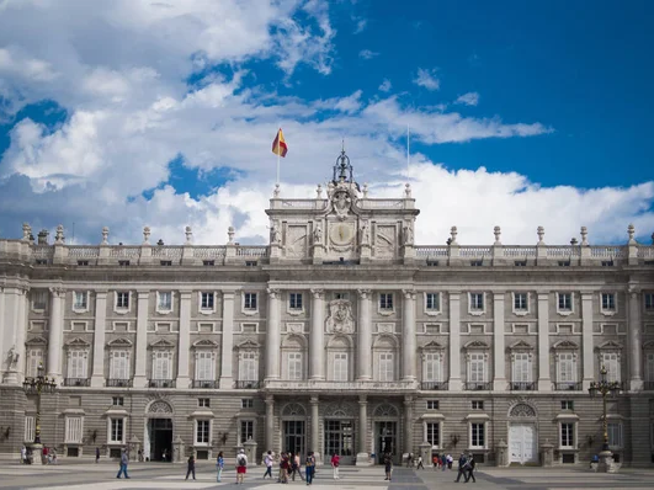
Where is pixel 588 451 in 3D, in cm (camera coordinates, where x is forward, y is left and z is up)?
(7637, -1869, -1477)

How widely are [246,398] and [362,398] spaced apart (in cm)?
884

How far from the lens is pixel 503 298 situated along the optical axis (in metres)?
78.8

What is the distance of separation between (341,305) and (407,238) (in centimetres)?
703

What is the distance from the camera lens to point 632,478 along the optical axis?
57110 millimetres

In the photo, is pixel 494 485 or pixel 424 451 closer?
pixel 494 485

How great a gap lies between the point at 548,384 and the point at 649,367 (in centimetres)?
733

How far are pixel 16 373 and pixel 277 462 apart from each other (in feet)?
67.4

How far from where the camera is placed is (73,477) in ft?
172

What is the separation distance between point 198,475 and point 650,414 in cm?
3518

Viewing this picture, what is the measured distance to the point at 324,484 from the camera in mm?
51812

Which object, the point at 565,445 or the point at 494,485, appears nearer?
the point at 494,485

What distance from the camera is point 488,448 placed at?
76846mm

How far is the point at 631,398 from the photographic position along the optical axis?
76501 millimetres

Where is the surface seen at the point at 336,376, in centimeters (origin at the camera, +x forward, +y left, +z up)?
(7881, -73, -970)

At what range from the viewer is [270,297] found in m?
79.1

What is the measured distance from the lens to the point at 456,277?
260 feet

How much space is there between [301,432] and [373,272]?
12.9 m

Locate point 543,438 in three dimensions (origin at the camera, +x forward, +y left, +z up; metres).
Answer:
(76.86, -15.62, -13.98)

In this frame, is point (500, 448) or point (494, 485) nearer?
point (494, 485)

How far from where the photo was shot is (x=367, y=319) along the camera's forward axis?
258 feet
